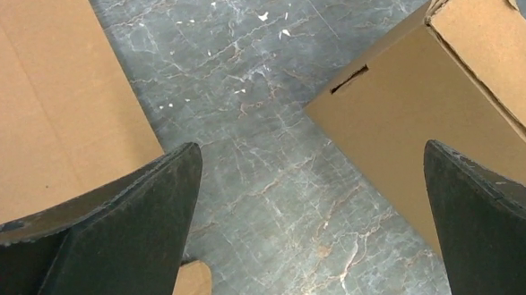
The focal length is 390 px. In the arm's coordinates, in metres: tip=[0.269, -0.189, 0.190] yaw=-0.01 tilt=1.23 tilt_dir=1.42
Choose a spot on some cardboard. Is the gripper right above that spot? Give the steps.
Cardboard: at (461, 81)
Spot straight below the gripper: (234, 193)
Error right in the picture ≈ 0.085 m
Error up in the picture ≈ 0.043 m
Picture right, in the arm's axes = (cos(yaw), sin(yaw)) = (cos(-0.01), sin(-0.01)) = (1.000, -0.010)
Picture up, in the arm's axes = (-sin(yaw), cos(yaw)) = (0.010, 1.000)
Move = error right × picture right + error up × picture up = 0.085 × (1.000, -0.010) + 0.043 × (0.010, 1.000) = (0.085, 0.042) m
New position = tip + move = (0.269, -0.189) + (0.085, 0.042) = (0.354, -0.147) m
Distance to move = √(0.085² + 0.042²) = 0.095 m
Lined up (within 0.02 m)? 0.095 ≥ 0.02, so no
